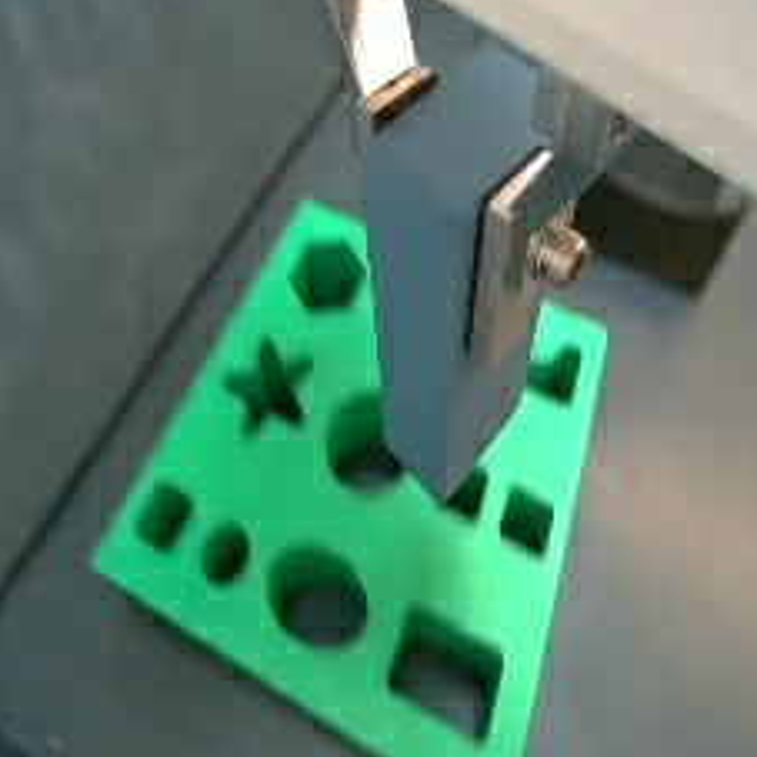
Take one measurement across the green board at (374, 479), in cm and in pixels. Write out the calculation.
Actual size ≈ 22.7 cm
Edges: (197, 378), (556, 583)
Apparent size = √((556 - 197)² + (583 - 378)²) = 413 px
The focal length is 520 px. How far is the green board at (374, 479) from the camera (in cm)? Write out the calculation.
Depth = focal length × actual size / apparent size = 520 × 22.7 / 413 = 28.6 cm
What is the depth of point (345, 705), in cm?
24.6
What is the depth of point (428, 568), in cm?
27.4
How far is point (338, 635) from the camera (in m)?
0.31
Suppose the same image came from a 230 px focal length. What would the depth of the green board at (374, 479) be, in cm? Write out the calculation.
Depth = focal length × actual size / apparent size = 230 × 22.7 / 413 = 12.6 cm
